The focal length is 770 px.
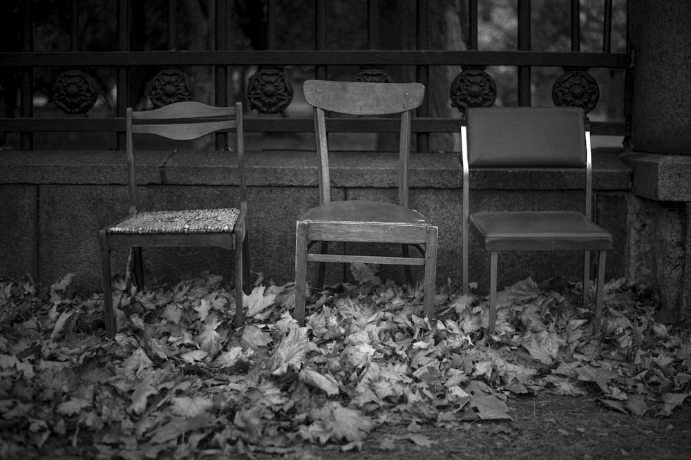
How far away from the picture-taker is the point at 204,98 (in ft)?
24.1

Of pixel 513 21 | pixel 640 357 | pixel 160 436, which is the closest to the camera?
pixel 160 436

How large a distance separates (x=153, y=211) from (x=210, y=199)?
36cm

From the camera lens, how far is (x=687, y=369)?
3.46 m

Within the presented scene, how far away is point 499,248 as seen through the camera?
361 cm

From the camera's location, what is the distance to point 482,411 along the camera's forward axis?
9.92 ft

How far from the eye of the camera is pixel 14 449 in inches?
101

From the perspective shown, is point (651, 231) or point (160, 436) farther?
point (651, 231)

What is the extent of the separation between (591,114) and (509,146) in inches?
515

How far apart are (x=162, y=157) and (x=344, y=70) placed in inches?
153

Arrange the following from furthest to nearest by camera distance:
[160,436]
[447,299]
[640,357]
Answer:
1. [447,299]
2. [640,357]
3. [160,436]

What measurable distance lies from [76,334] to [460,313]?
6.31 feet

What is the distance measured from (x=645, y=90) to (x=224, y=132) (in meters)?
2.54

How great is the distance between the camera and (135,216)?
3.96 m

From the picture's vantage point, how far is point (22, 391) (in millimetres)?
2926

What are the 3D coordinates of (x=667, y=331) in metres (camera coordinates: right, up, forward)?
(1.64, -0.52, 3.91)

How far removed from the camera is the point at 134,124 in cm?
404

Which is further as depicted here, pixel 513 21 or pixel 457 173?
pixel 513 21

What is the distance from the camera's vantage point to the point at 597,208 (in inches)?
180

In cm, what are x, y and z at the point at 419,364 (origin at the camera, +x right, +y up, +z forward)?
(33, -59, 337)

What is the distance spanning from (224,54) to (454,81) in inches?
57.3

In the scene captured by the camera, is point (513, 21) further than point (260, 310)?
Yes

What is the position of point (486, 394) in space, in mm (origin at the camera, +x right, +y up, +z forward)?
(585, -683, 3191)
